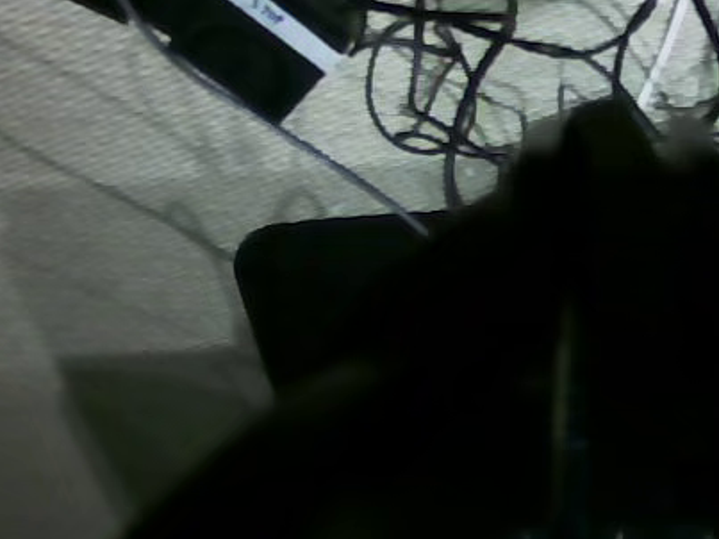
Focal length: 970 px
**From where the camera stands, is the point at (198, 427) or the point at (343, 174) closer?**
the point at (343, 174)

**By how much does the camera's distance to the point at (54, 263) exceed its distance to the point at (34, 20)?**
6.1 inches

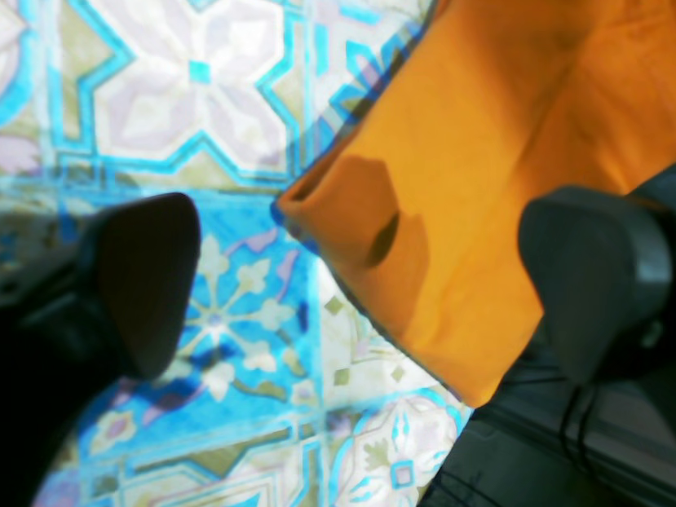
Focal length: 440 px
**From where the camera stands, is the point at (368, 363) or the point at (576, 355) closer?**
the point at (576, 355)

